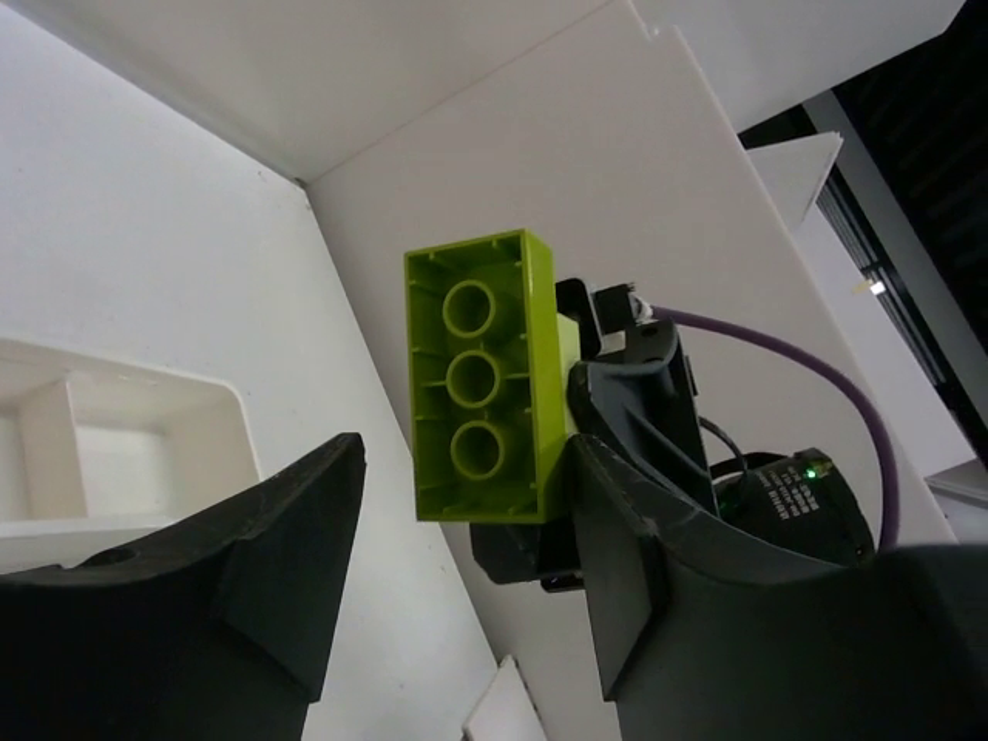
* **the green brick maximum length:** 6.4cm.
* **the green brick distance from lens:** 13.9cm.
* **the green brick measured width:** 3.6cm.
